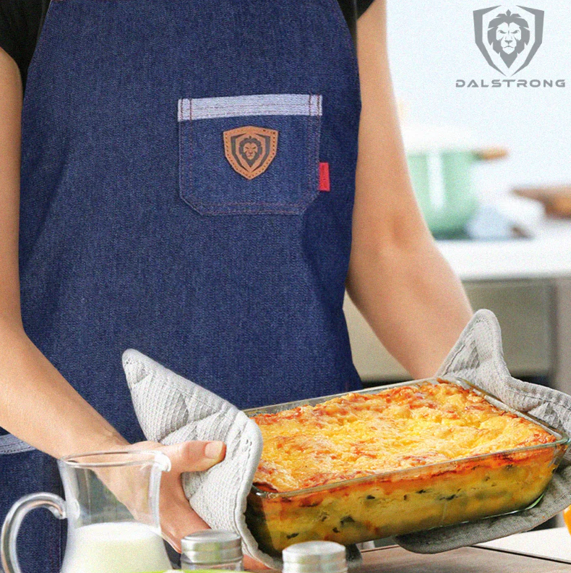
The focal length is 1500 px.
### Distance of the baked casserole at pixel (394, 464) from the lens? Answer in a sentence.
I'd say 4 ft.

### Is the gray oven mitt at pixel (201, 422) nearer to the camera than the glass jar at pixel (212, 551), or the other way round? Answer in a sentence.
The nearer one is the glass jar.

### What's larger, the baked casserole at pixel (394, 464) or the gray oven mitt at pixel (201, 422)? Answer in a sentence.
That would be the baked casserole.

